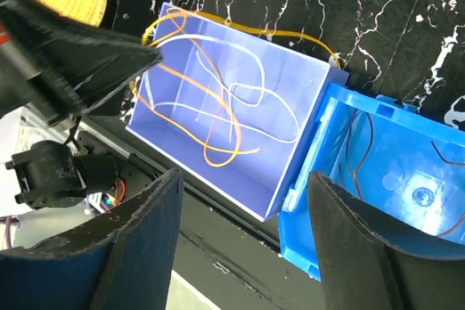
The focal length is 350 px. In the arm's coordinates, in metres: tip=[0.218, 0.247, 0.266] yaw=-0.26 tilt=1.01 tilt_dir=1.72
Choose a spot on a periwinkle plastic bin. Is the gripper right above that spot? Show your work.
Periwinkle plastic bin: at (256, 182)
Going straight down, the gripper lands at: (377, 155)
Offset right in the image ≈ -0.140 m
Offset up in the image ≈ -0.034 m
Image right, in the arm's axes = (cos(yaw), sin(yaw)) = (cos(-0.26), sin(-0.26)) = (0.966, -0.257)
Image up, in the arm's axes = (-sin(yaw), cos(yaw)) = (0.257, 0.966)
Move = offset right × image right + offset up × image up = -0.140 × (0.966, -0.257) + (-0.034) × (0.257, 0.966) = (-0.144, 0.003) m
New position = tip + move = (0.218, 0.247) + (-0.144, 0.003) = (0.074, 0.250) m
Distance to move = √((-0.144)² + 0.003²) = 0.144 m
Lined up (within 0.02 m)? 0.144 ≥ 0.02, so no
